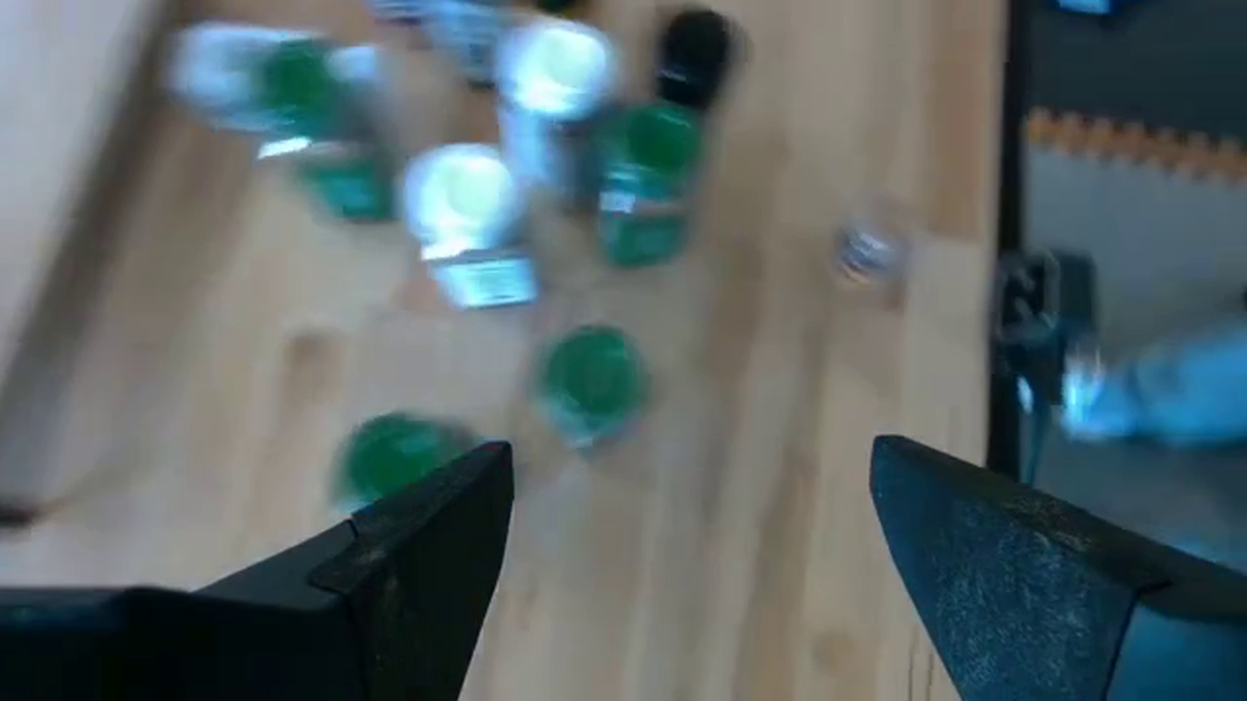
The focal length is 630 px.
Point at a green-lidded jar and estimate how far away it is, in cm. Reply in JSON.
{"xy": [651, 148], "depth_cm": 27.8}
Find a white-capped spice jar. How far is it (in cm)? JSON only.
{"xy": [464, 207], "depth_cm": 26.8}
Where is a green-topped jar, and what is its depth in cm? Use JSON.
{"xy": [322, 137], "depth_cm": 28.5}
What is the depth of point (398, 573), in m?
0.066
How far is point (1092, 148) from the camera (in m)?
0.418
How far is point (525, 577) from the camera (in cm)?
34.0
